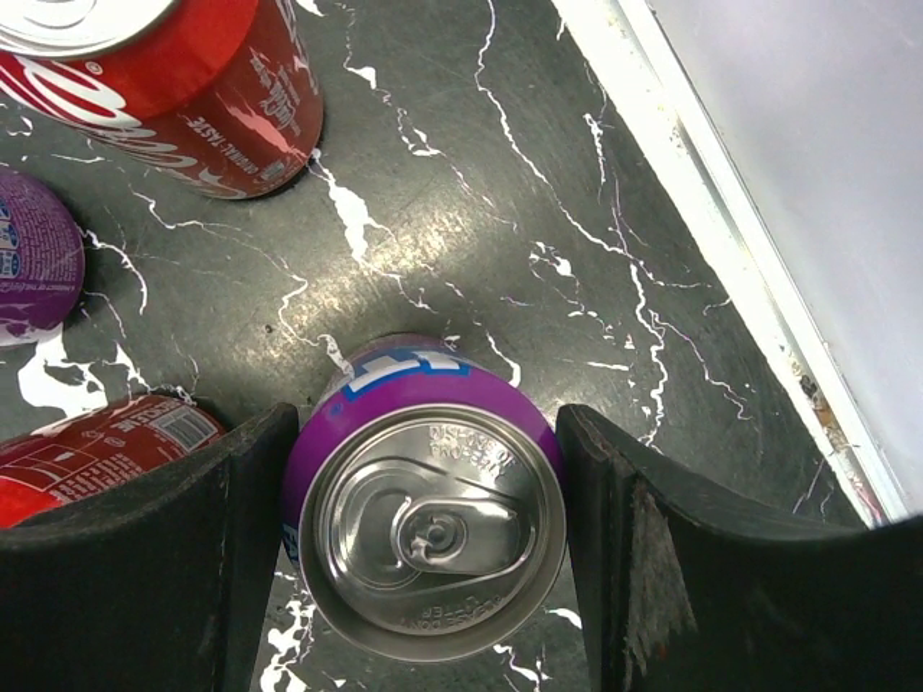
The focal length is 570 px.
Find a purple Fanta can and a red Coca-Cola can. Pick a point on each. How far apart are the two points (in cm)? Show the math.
Purple Fanta can: pixel (424, 526), depth ≈ 11.0 cm
Red Coca-Cola can: pixel (199, 87), depth ≈ 11.4 cm
Offset in the image plane ≈ 9.9 cm
Depth offset = 11.4 - 11.0 = 0.4 cm
Distance = sqrt(offset in the image plane^2 + depth offset^2) = sqrt(9.9^2 + 0.4^2) = 9.9 cm
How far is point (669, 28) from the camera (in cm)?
24.6
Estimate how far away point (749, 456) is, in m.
0.24
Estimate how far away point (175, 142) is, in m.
0.13
